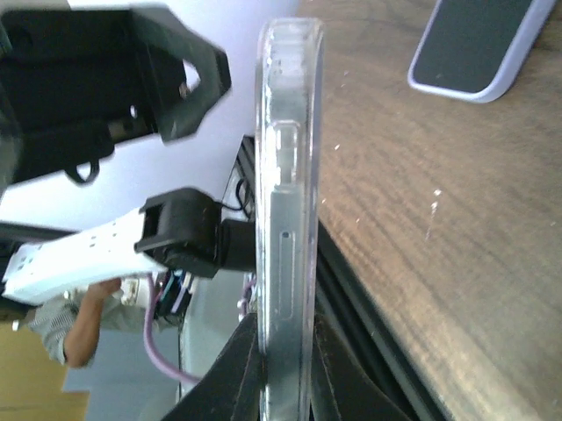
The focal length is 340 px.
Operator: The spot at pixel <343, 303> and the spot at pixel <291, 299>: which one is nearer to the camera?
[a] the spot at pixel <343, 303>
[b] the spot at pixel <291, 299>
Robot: b
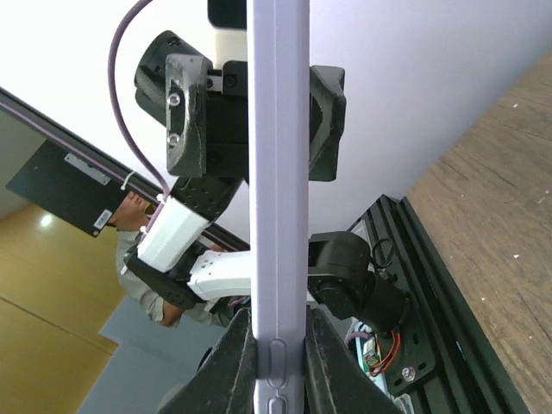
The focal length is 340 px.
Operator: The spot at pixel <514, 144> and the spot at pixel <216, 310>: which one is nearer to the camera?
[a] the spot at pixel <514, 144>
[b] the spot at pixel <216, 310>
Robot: a
